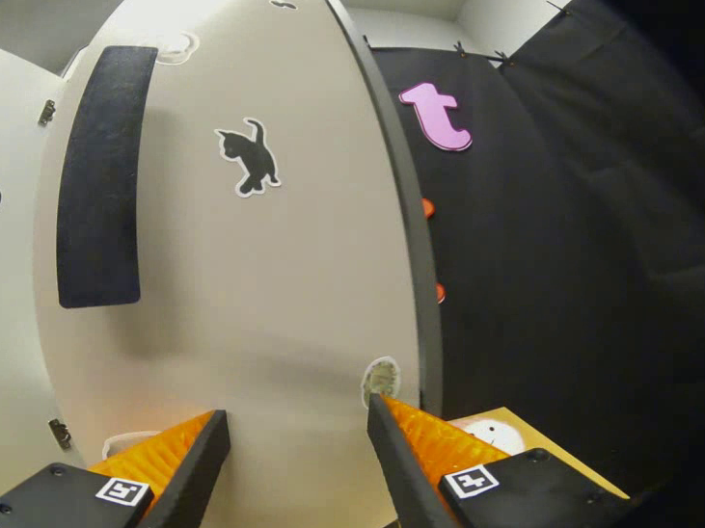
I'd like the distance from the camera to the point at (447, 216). 0.773m, roughly.
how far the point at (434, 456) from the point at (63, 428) Around 0.475m, point to point.
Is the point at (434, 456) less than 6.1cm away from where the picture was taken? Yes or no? no
